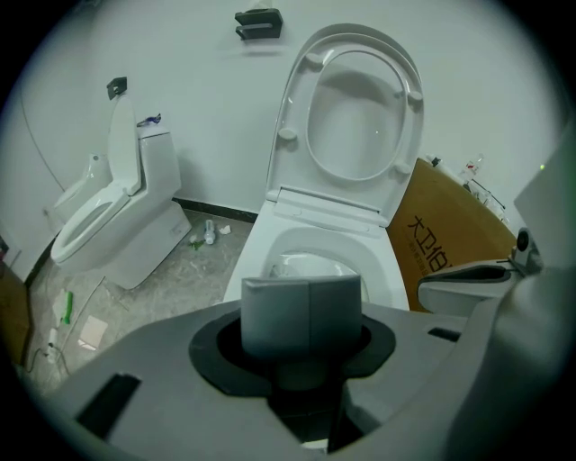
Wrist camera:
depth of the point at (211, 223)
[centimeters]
80.6 cm
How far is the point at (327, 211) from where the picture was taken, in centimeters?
35.7 cm
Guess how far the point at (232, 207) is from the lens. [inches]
34.4 in
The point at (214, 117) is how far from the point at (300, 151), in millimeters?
581 mm
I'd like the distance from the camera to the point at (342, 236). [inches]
13.6 in
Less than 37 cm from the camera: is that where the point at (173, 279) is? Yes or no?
No
